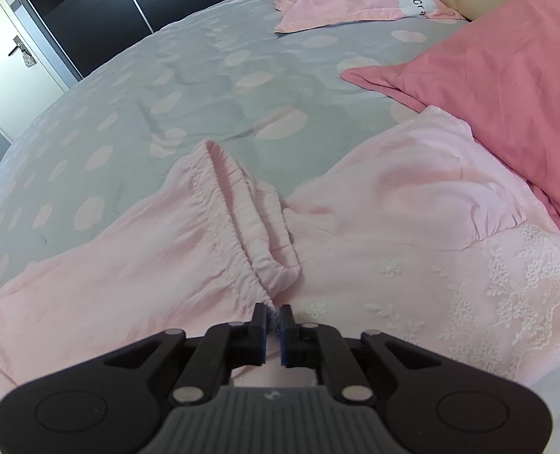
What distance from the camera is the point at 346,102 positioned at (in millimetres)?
355

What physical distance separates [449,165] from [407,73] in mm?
202

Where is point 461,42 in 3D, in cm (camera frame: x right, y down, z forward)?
(24.2, -25.1, 26.8)

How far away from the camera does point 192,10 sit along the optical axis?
1588 millimetres

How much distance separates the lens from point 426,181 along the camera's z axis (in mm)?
199

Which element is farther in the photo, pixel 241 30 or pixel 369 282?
pixel 241 30

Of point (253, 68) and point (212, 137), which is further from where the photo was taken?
point (253, 68)

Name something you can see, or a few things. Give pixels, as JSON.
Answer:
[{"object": "deep pink pillow", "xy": [509, 84]}, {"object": "elastic gathered waistband", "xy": [226, 224]}]

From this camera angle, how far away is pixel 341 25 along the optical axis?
0.510 metres

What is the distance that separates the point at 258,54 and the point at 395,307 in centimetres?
54.4

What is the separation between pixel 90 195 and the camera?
0.408 meters

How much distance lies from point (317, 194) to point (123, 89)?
732 mm

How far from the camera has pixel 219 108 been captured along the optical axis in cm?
42.5

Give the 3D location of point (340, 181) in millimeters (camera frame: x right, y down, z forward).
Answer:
(46, -35, 215)

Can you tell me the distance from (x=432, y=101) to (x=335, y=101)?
13.1 centimetres

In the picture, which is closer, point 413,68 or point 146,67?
point 413,68

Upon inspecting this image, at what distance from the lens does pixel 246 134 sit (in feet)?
1.207

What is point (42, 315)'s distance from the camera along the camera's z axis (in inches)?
11.90
